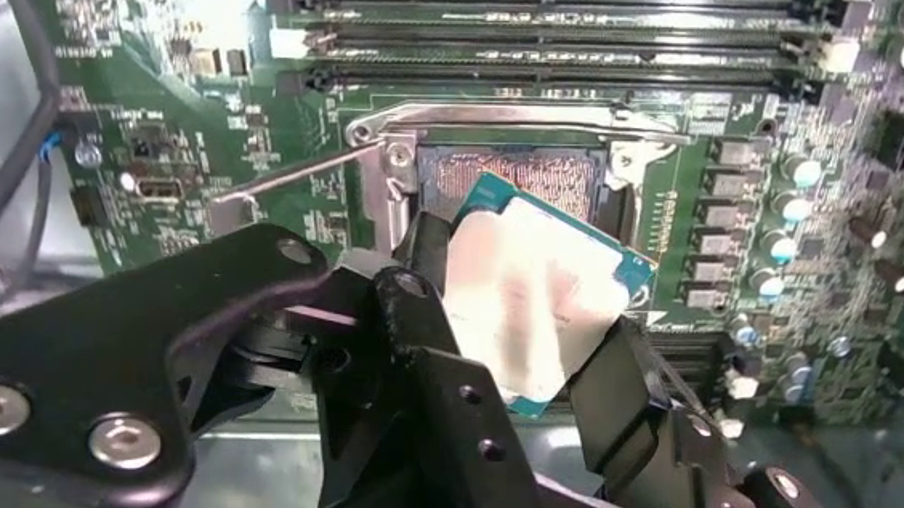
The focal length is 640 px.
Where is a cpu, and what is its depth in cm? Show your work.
Position in the image: (539, 310)
Endpoints: (448, 256), (597, 344)
Size in the image = sqrt((597 - 448)**2 + (344 - 256)**2) = 173 px
Actual size ~ 4.0 cm
Distance from the camera = focal length * actual size / size in the image = 640 * 4.0 / 173 = 14.8 cm
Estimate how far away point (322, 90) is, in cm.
18.7
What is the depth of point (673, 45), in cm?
18.3
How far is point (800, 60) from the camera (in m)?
0.18
